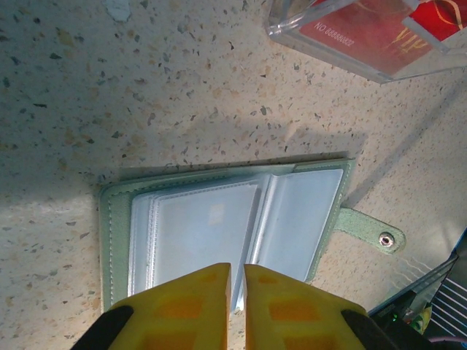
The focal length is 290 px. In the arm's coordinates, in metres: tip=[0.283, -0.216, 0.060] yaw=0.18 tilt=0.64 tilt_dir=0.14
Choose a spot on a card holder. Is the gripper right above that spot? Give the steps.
Card holder: pixel (117, 219)
Going straight down, the gripper lands at: (182, 218)
Offset right in the picture: about -0.025 m
Offset up in the picture: about 0.010 m
Picture right, in the arm's axes = (cos(yaw), sin(yaw)) = (cos(0.18), sin(0.18)) = (0.984, 0.179)
Picture up, in the arm's axes = (-sin(yaw), cos(yaw)) = (-0.179, 0.984)
Move = offset right * picture right + offset up * picture up = -0.025 * (0.984, 0.179) + 0.010 * (-0.179, 0.984) = (-0.026, 0.005) m
New position = tip + move = (0.283, -0.216) + (-0.026, 0.005) = (0.257, -0.211) m
Distance to move = sqrt((-0.026)^2 + 0.005^2) = 0.026 m
Lined up (within 0.02 m)? 0.026 >= 0.02, so no
